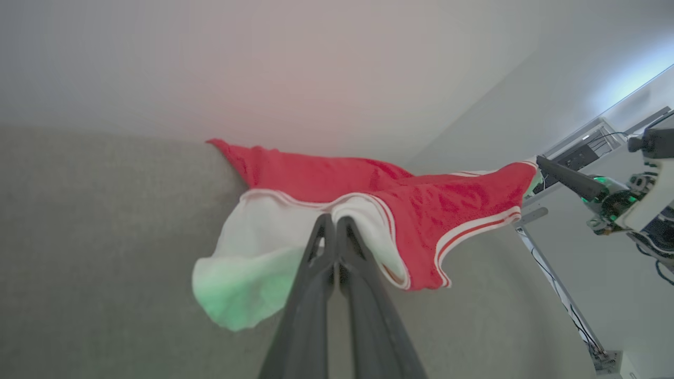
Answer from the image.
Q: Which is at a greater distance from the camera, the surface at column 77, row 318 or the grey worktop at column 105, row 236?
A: grey worktop at column 105, row 236
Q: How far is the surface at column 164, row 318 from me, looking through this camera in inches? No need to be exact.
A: 7
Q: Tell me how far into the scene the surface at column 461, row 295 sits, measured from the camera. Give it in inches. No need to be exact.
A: 14
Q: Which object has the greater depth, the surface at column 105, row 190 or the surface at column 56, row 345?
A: surface at column 105, row 190
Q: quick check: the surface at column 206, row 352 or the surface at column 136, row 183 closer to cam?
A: surface at column 206, row 352
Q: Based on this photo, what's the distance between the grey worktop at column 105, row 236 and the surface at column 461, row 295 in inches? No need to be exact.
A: 16
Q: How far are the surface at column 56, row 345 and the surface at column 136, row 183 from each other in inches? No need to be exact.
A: 5
